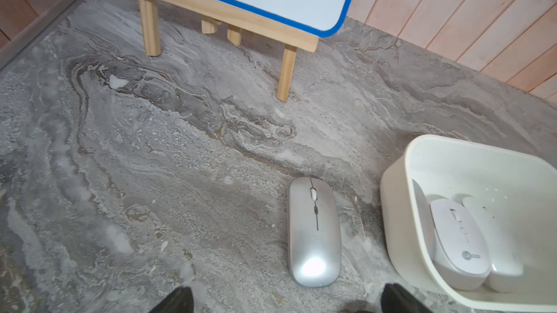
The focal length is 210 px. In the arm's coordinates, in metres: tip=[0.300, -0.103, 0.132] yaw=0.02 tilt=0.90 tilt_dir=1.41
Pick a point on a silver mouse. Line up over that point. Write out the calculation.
Silver mouse: pixel (314, 233)
Going straight down, the gripper lands at: (261, 281)
Gap right in the image ≈ 0.048 m
Gap up in the image ≈ 0.041 m
Image right, in the arm's axes = (cos(yaw), sin(yaw)) = (cos(0.02), sin(0.02)) = (1.000, 0.020)
Image up, in the arm's axes = (-sin(yaw), cos(yaw)) = (-0.020, 1.000)
Move = gap right · image right + gap up · image up = 0.048 · (1.000, 0.020) + 0.041 · (-0.020, 1.000) = (0.047, 0.042) m
Goal = tip + move = (0.300, -0.103) + (0.047, 0.042) = (0.347, -0.061) m
Length of the move = √(0.047² + 0.042²) = 0.063 m
Lined up to begin with (within 0.02 m)? 0.063 ≥ 0.02, so no
